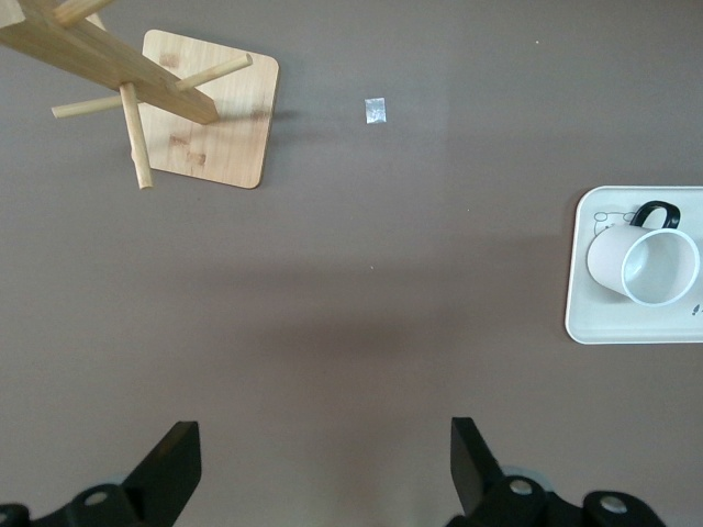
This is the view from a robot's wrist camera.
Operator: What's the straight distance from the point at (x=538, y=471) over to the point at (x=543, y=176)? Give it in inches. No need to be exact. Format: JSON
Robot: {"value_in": 17}
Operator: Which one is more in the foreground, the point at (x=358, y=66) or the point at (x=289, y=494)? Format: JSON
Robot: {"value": "point at (x=358, y=66)"}
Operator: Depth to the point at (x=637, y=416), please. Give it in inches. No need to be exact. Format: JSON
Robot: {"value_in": 25}
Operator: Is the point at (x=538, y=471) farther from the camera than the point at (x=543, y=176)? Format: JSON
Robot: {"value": true}
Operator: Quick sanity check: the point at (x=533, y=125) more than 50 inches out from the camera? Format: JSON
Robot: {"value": false}
